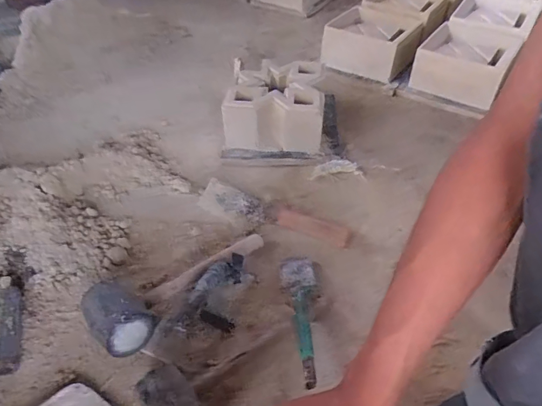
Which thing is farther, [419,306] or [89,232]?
[89,232]

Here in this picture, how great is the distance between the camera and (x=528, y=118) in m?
0.284

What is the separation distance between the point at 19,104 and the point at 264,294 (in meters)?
0.764

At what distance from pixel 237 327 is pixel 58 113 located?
711mm

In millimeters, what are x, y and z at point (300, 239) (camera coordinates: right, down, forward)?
(51, 63, 713)

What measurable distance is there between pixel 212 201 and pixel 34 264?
298mm

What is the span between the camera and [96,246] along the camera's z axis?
671 millimetres

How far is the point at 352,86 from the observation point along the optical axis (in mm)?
1062

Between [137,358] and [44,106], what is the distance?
2.308ft

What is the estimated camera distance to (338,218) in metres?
0.749

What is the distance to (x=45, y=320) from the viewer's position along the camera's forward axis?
23.09 inches

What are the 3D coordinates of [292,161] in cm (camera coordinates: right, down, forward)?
(4.5, -8.6, 85.3)

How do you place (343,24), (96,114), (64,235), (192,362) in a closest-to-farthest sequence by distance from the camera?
1. (192,362)
2. (64,235)
3. (96,114)
4. (343,24)

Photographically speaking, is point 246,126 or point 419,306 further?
point 246,126

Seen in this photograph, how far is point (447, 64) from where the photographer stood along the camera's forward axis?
101.7cm

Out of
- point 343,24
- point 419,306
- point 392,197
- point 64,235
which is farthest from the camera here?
point 343,24

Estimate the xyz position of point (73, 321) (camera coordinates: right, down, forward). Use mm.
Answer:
(-282, 169, 587)

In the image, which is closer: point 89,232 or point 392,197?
point 89,232

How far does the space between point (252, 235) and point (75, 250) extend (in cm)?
29.0

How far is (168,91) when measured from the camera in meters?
1.097

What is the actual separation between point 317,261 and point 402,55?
2.184 feet

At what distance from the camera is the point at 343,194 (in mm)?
802

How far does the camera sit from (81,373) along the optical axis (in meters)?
0.534
